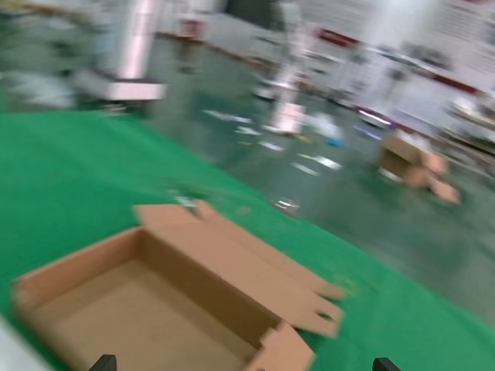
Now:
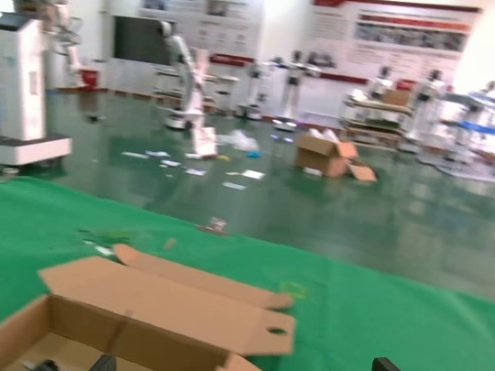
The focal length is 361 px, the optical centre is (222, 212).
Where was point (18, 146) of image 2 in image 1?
[118, 82]
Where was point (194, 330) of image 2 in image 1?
[254, 293]
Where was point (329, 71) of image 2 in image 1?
[440, 73]
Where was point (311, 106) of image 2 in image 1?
[409, 107]
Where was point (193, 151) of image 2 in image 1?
[272, 124]
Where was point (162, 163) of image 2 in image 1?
[239, 129]
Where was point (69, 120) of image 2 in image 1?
[164, 66]
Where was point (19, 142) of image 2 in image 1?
[119, 79]
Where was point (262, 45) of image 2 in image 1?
[374, 29]
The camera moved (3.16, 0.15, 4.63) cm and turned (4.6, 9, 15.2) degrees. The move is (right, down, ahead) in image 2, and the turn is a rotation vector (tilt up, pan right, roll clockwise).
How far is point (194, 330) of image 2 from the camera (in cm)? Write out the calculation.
Match in image 1: (254, 293)
Lens distortion: small
With the camera's turn undone = (254, 293) rotated by (-4.6, -9, -15.2) degrees = (222, 319)
Disparity in x = 222 - 194 = 28 px
Pixels from centre = 222 - 222 = 0 px
Depth = (focal length * move right - pixels from centre * move ahead) / disparity = (361 * 3.16 - 0 * 4.63) / 28 = (1140.76 - 0) / 28 = 1140.76 / 28 = 40.7 cm
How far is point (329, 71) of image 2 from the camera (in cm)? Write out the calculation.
Match in image 1: (440, 73)
Lens distortion: small
With the camera's turn undone = (440, 73) rotated by (-4.6, -9, -15.2) degrees = (329, 74)
Disparity in y = 74 - 71 = 3 px, too small to triangulate
Depth ~ 525.7 cm
